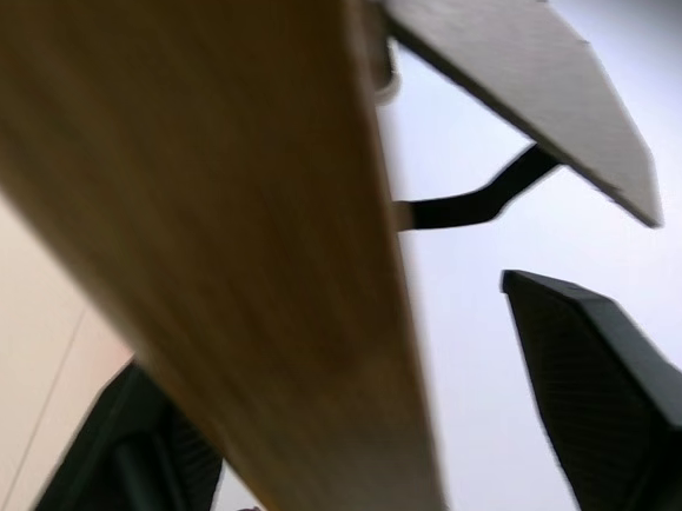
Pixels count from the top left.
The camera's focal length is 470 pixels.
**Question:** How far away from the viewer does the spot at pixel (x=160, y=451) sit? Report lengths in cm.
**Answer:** approximately 6.5 centimetres

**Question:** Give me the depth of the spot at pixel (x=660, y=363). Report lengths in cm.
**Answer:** approximately 6.8 centimetres

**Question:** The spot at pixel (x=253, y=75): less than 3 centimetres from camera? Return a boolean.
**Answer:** false

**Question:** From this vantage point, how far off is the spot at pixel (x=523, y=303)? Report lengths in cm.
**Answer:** approximately 9.7 centimetres

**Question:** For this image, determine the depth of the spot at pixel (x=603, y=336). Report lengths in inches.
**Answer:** approximately 2.7 inches

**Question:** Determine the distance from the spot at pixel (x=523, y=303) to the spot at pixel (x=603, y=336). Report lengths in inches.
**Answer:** approximately 1.1 inches

